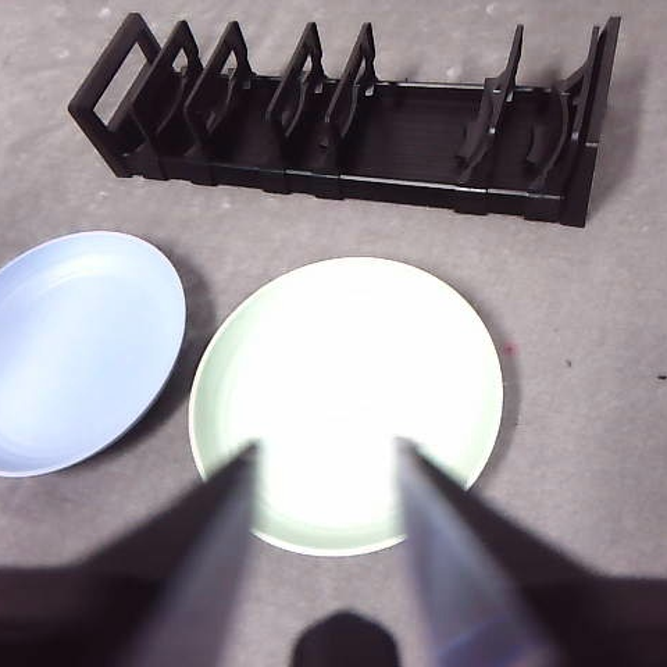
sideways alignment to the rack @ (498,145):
right by 4.8 inches
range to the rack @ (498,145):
18.7 inches
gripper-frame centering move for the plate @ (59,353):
left by 8.4 inches, down by 4.6 inches
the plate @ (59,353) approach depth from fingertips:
13.0 inches
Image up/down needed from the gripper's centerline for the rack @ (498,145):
up
